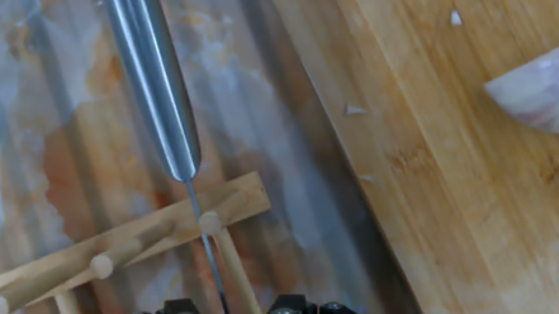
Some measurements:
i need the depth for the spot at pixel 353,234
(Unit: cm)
30.9 cm
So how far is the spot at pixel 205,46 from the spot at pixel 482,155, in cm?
15.4 cm
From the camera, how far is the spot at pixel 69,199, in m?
0.321 m
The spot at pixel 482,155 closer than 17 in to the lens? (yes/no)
yes
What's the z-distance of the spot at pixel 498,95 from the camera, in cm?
28.2 cm
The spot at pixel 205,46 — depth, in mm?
315 mm
